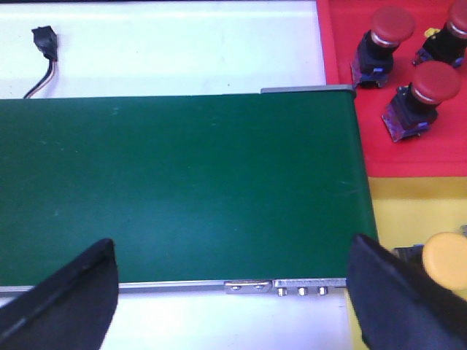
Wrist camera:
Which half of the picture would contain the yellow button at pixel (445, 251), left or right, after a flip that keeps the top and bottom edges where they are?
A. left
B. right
A.
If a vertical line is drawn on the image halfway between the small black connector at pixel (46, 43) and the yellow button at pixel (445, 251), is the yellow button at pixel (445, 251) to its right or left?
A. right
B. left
A.
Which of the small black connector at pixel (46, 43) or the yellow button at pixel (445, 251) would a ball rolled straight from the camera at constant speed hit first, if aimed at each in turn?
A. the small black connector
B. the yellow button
B.
